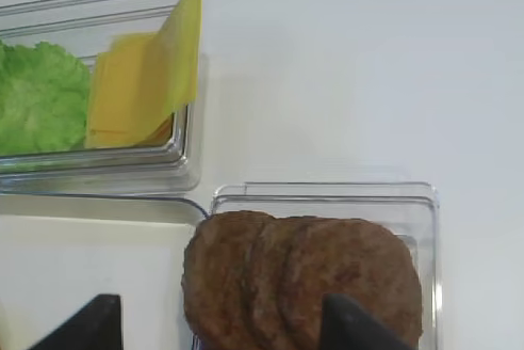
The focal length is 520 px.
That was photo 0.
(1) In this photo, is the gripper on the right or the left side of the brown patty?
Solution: left
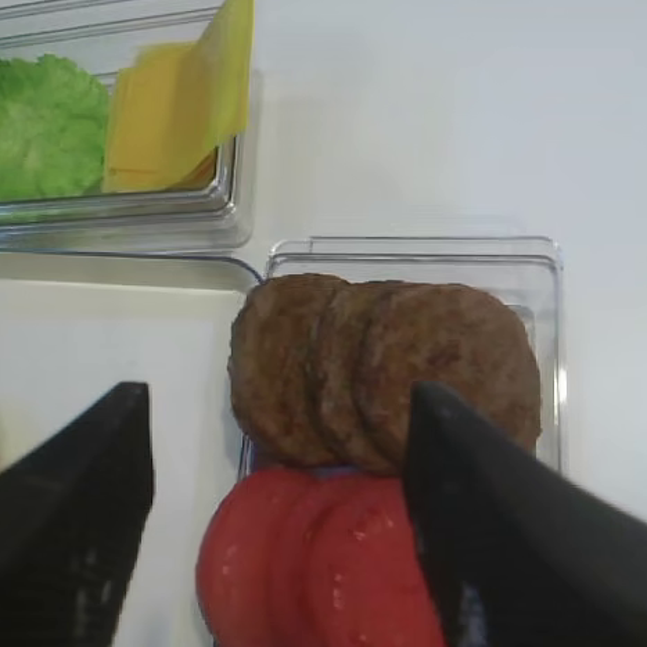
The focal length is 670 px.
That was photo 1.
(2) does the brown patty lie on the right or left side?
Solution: right
